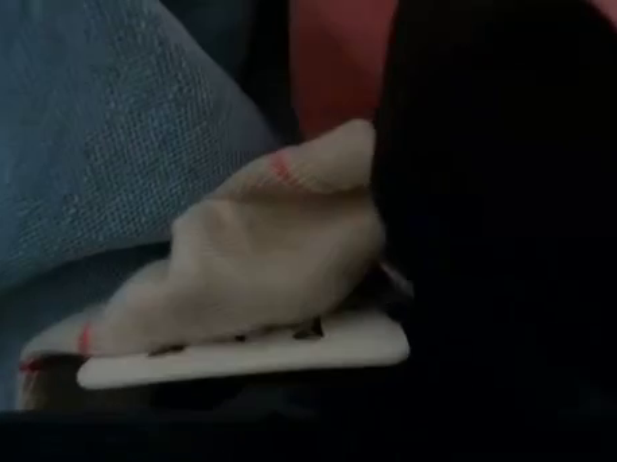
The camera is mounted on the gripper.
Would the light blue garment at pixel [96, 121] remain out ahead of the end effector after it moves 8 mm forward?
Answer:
yes
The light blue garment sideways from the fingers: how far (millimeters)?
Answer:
left 80 mm
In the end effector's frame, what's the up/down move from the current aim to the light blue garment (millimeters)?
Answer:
up 48 mm
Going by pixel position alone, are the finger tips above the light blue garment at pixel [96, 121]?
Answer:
no
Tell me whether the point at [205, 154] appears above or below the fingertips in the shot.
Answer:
above
